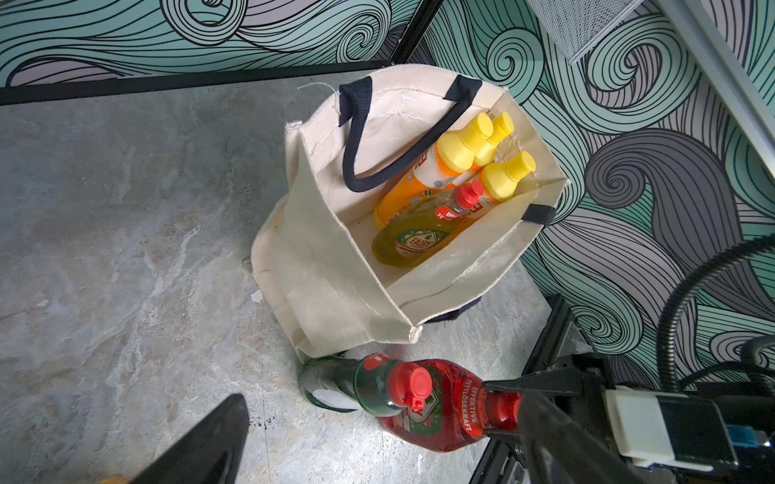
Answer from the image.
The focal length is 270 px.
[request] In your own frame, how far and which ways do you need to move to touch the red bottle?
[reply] 8.1 cm to the right / 16.8 cm down / 11.0 cm forward
